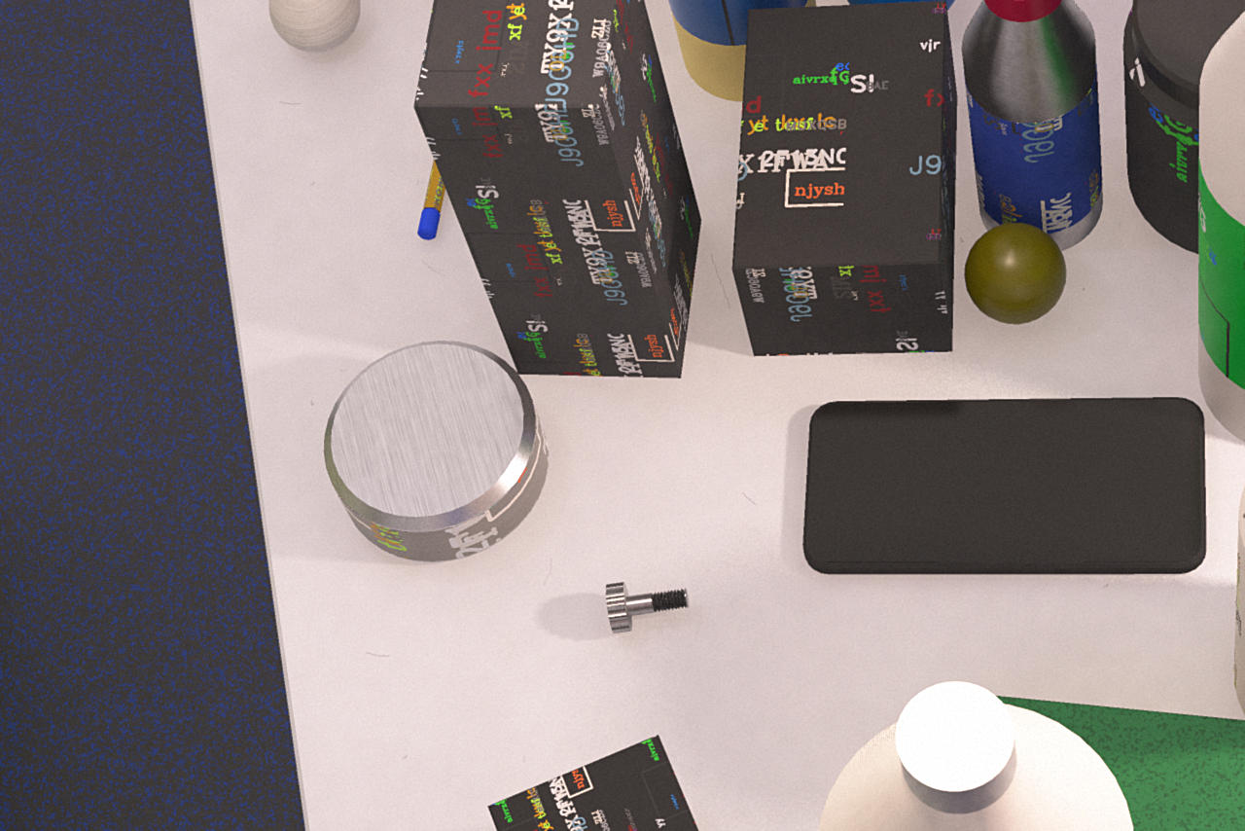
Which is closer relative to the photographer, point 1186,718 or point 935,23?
point 1186,718

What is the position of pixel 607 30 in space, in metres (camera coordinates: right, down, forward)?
(-0.005, -0.135, 1.034)

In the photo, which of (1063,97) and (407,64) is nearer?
(1063,97)

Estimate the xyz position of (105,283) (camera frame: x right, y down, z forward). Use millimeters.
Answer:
(-364, -93, 2076)

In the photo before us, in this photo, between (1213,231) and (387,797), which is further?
(387,797)

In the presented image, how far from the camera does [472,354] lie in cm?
116.1

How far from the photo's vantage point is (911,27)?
3.817 feet

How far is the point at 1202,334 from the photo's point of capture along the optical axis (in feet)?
3.607

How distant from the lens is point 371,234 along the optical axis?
1241 millimetres

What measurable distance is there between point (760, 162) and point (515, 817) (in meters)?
0.283

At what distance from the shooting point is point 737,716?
1104mm

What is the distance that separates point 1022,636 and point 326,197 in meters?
0.361

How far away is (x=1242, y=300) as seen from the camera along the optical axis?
103.9cm

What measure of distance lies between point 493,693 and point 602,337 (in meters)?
0.147

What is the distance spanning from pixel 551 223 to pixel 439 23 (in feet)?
0.291

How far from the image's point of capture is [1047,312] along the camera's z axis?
1.152 metres

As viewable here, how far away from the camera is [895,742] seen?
2.625 ft
